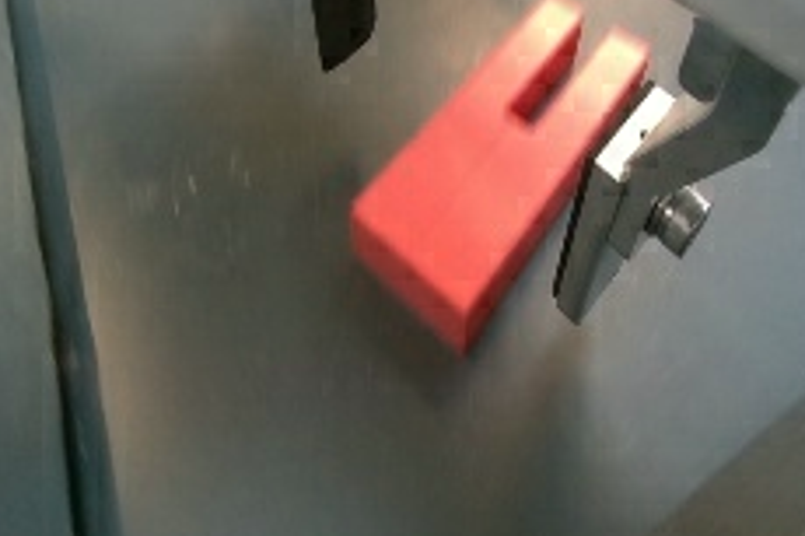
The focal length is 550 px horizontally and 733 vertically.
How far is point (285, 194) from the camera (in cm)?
16.9
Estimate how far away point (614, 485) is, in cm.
12.7
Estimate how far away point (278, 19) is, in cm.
21.2
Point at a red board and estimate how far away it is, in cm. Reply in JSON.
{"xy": [453, 218], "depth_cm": 14.6}
